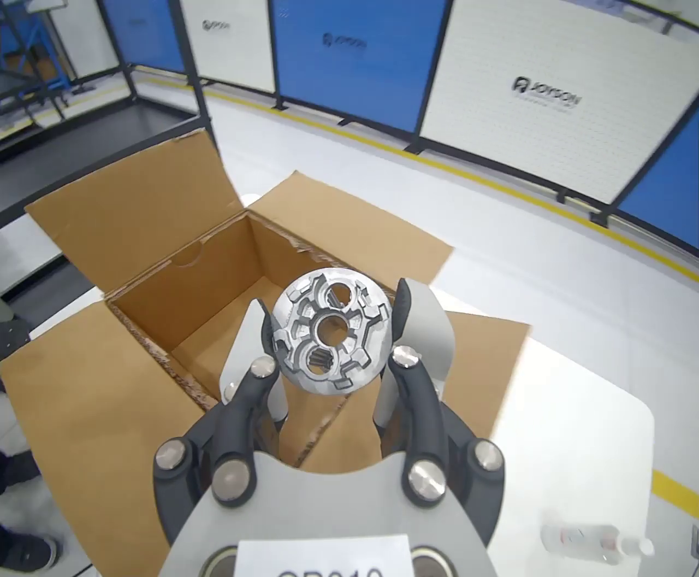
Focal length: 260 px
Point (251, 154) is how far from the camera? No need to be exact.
~2.0 meters

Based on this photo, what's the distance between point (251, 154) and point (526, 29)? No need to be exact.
~2.0 meters

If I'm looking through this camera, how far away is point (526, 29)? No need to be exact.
~1.4 meters

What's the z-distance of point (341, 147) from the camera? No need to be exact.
~2.2 meters

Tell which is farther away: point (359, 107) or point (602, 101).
point (359, 107)

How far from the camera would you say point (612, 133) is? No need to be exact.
~1.5 meters

